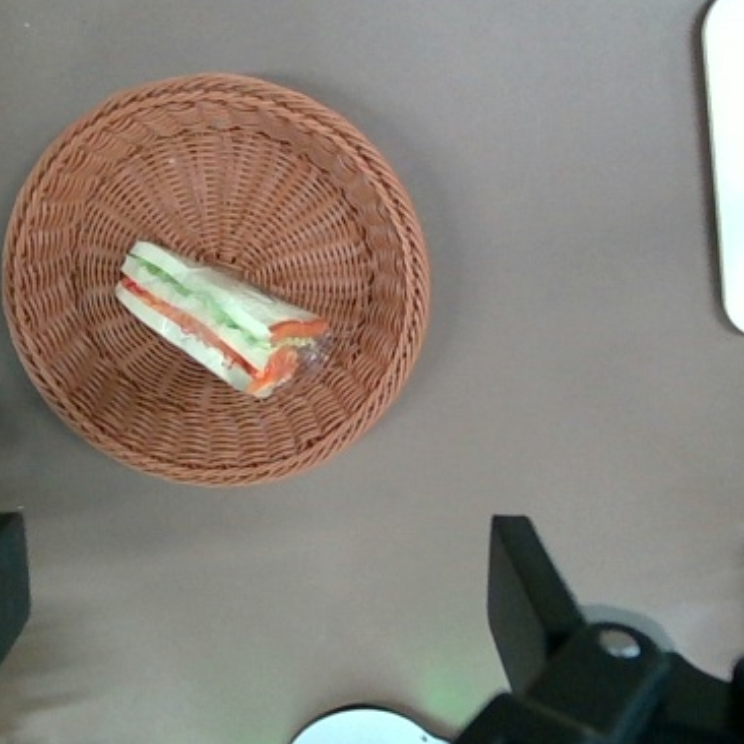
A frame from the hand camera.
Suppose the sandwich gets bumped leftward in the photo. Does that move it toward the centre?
No
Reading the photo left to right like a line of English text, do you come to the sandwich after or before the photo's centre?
Before
